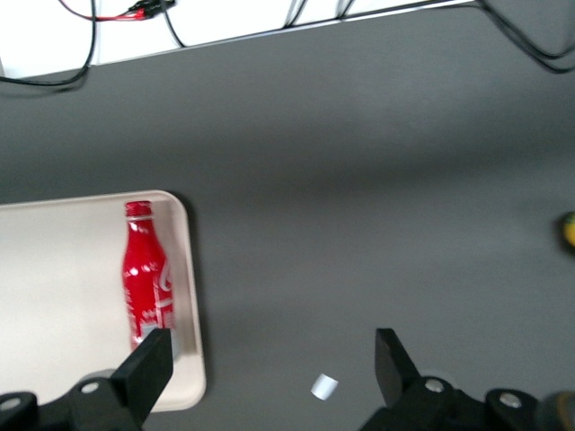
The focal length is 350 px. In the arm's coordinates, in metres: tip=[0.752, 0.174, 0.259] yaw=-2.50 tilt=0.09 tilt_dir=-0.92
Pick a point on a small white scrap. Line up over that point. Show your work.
Small white scrap: at (324, 387)
Going straight down, the gripper lands at: (285, 252)
Offset right in the picture: about 0.045 m
Offset up in the picture: about -0.169 m
Picture right, in the arm's axes = (cos(yaw), sin(yaw)) = (cos(-2.50), sin(-2.50)) = (-0.801, -0.598)
Picture up, in the arm's axes = (-sin(yaw), cos(yaw)) = (0.598, -0.801)
Move = offset right * picture right + offset up * picture up = 0.045 * (-0.801, -0.598) + (-0.169) * (0.598, -0.801) = (-0.137, 0.108) m
Goal = tip + move = (0.752, 0.174) + (-0.137, 0.108) = (0.615, 0.282) m
Distance to move = sqrt((-0.137)^2 + 0.108^2) = 0.174 m
Lined up before moving (within 0.02 m)? 0.174 >= 0.02, so no
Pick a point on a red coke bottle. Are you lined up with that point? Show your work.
Red coke bottle: at (146, 277)
Going straight down, the gripper lands at: (285, 252)
Offset right in the picture: about -0.156 m
Offset up in the picture: about -0.020 m
Picture right, in the arm's axes = (cos(yaw), sin(yaw)) = (cos(-2.50), sin(-2.50)) = (-0.801, -0.598)
Picture up, in the arm's axes = (-sin(yaw), cos(yaw)) = (0.598, -0.801)
Move = offset right * picture right + offset up * picture up = -0.156 * (-0.801, -0.598) + (-0.020) * (0.598, -0.801) = (0.113, 0.109) m
Goal = tip + move = (0.752, 0.174) + (0.113, 0.109) = (0.865, 0.283) m
Distance to move = sqrt(0.113^2 + 0.109^2) = 0.157 m
Lined up (within 0.02 m)? 0.157 >= 0.02, so no
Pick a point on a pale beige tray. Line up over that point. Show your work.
Pale beige tray: at (62, 314)
Going straight down, the gripper lands at: (285, 252)
Offset right in the picture: about -0.277 m
Offset up in the picture: about -0.072 m
Picture right, in the arm's axes = (cos(yaw), sin(yaw)) = (cos(-2.50), sin(-2.50)) = (-0.801, -0.598)
Picture up, in the arm's axes = (-sin(yaw), cos(yaw)) = (0.598, -0.801)
Move = offset right * picture right + offset up * picture up = -0.277 * (-0.801, -0.598) + (-0.072) * (0.598, -0.801) = (0.179, 0.223) m
Goal = tip + move = (0.752, 0.174) + (0.179, 0.223) = (0.931, 0.397) m
Distance to move = sqrt(0.179^2 + 0.223^2) = 0.286 m
Lined up before moving (within 0.02 m)? 0.286 >= 0.02, so no
